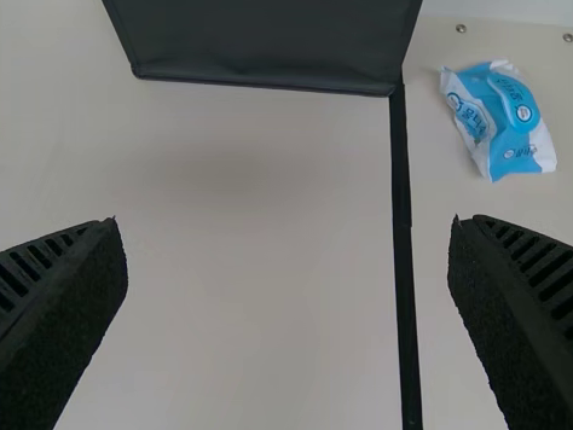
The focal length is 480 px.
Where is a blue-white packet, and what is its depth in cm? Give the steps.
Pixel: (498, 121)
Edge pixels: (462, 135), (534, 103)
Span in pixels = sqrt((534 - 462)^2 + (135 - 103)^2) = 79 px
Physical span: about 7.9 cm
Depth = focal length * physical span / span in pixels = 480 * 7.9 / 79 = 48.0 cm
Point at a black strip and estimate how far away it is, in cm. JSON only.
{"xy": [399, 151], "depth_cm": 50.7}
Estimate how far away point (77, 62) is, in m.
0.525
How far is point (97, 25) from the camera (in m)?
0.549
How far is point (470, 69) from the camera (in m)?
0.521
